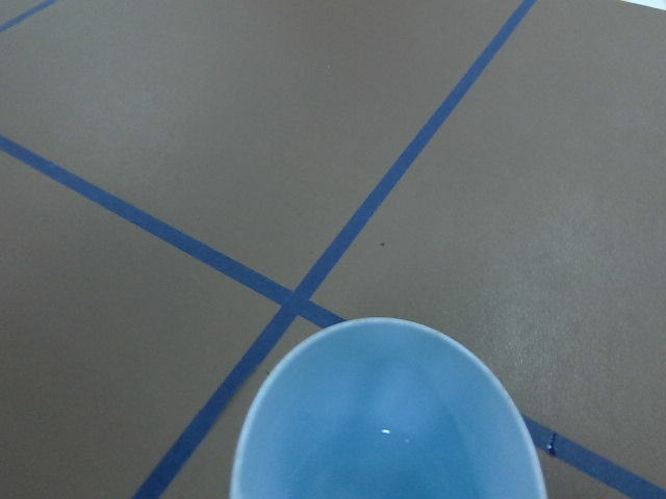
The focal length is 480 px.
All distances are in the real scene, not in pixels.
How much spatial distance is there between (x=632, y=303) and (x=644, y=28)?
27.7cm

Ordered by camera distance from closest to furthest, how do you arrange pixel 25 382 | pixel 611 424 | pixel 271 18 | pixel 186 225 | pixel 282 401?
pixel 282 401, pixel 611 424, pixel 25 382, pixel 186 225, pixel 271 18

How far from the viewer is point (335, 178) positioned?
0.305 metres

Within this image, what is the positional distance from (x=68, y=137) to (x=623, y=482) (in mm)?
381

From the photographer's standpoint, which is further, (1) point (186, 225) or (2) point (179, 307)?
(1) point (186, 225)

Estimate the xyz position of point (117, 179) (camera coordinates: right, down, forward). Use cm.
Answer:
(-14.1, -4.5, 31.2)

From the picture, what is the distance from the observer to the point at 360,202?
292mm

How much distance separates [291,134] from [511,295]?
0.588 feet

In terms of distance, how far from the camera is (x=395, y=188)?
0.297 meters

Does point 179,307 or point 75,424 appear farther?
point 179,307

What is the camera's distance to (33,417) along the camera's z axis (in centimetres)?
22.1

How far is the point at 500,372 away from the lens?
0.737ft

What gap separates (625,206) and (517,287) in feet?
0.302

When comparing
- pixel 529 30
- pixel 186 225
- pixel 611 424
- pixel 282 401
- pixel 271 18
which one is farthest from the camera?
pixel 271 18

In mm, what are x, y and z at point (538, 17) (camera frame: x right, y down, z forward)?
(175, -197, 409)

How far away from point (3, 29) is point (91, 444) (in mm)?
412

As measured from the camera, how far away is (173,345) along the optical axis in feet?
0.786

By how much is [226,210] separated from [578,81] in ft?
0.891

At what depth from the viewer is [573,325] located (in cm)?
23.7

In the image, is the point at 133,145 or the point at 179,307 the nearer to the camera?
the point at 179,307

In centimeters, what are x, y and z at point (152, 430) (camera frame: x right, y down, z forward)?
(-8.1, 8.2, 21.5)

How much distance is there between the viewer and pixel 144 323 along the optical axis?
24.8 centimetres

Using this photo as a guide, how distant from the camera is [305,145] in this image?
32.4 centimetres
